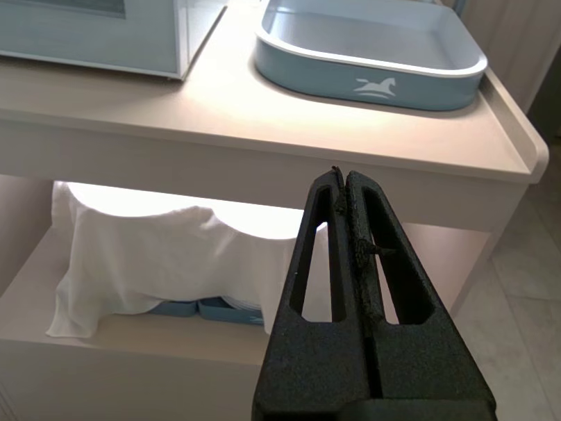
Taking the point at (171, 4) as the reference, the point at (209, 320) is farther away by 38 cm.
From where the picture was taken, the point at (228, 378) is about 88 cm away.
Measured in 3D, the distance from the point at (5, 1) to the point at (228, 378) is 69 cm.
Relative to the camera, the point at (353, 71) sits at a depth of 58 cm.
